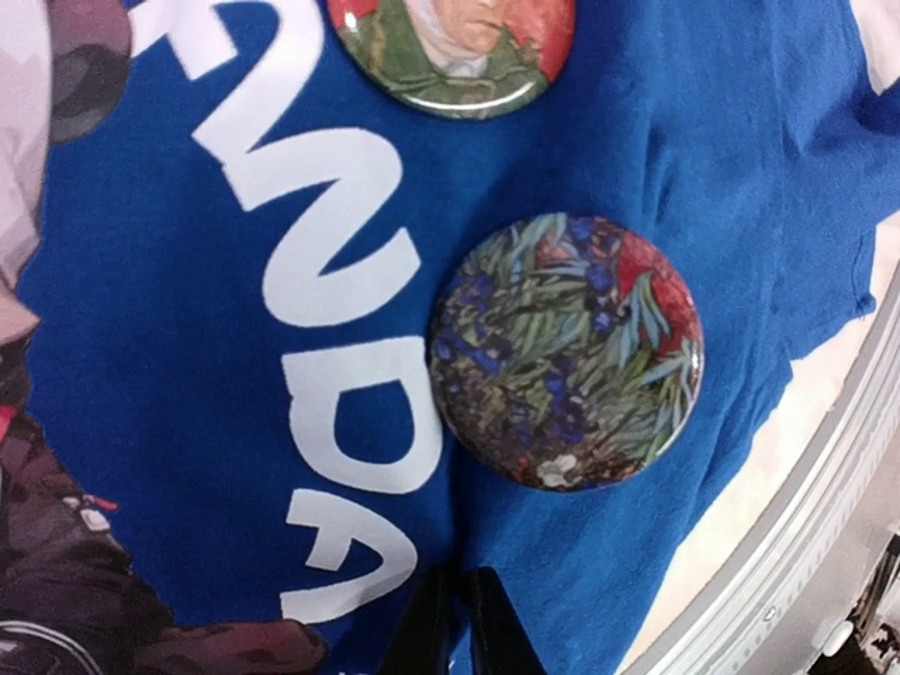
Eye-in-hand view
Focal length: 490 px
Taken left-right from the claw, the blue T-shirt garment at pixel 720,127 is located 6.3 centimetres right.
The gripper's remaining advance to be level with the blue T-shirt garment at pixel 720,127 is 4.5 centimetres.
